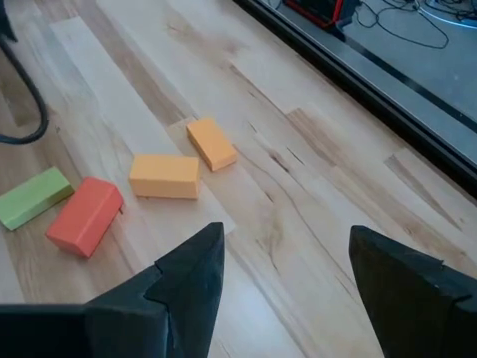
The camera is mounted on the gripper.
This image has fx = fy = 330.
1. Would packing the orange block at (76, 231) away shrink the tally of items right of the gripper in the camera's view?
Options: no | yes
no
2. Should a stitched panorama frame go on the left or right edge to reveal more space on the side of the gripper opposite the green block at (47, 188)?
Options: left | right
right
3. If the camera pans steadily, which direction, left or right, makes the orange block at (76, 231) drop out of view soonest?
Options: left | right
right
